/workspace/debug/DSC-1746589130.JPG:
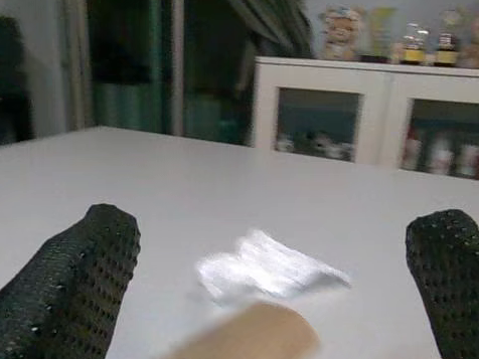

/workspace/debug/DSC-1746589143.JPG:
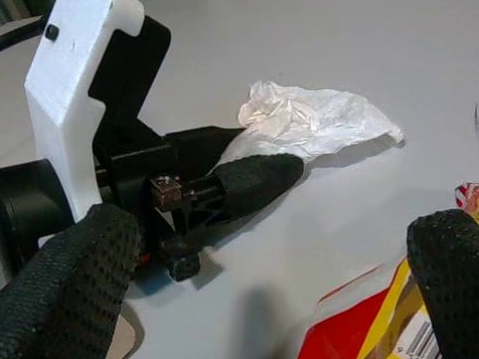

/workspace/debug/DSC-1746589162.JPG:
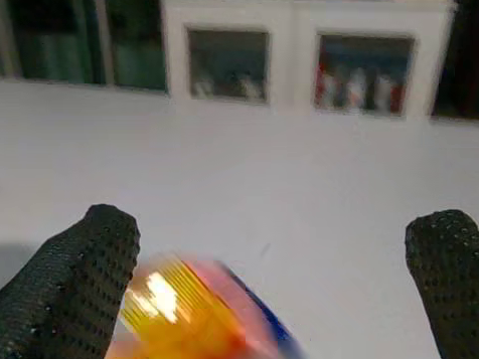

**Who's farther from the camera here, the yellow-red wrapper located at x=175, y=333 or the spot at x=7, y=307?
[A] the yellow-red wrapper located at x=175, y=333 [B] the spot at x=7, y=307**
A

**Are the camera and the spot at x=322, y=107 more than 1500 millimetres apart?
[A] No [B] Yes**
A

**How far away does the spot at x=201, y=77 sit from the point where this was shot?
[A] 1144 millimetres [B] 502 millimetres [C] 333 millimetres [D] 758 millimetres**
A

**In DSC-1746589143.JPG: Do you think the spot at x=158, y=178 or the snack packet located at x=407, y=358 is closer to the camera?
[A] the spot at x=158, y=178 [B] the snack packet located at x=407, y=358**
B

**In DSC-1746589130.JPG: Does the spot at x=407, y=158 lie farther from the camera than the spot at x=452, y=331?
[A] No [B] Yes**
B

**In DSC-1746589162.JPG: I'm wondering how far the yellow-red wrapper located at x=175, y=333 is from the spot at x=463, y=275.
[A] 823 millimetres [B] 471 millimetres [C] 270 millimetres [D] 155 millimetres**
D

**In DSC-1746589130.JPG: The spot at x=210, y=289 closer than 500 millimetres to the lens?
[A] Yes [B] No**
A

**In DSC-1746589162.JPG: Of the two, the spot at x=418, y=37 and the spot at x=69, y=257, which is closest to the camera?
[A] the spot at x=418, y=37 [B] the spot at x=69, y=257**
B

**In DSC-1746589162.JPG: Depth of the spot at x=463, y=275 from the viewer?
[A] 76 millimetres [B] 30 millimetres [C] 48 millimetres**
A

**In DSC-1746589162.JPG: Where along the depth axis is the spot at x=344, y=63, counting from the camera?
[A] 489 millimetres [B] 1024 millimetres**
B

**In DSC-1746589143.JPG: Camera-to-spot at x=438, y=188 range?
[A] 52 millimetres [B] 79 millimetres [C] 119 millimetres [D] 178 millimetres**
D

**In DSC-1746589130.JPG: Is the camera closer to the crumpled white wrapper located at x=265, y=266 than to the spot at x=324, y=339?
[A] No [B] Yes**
A

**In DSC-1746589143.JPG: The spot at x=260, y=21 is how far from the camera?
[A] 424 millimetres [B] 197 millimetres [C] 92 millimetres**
A

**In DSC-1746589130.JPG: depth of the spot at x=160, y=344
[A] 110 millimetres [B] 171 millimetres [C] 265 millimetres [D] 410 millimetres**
C

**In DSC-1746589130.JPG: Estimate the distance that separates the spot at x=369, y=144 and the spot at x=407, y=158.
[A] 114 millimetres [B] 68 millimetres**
A

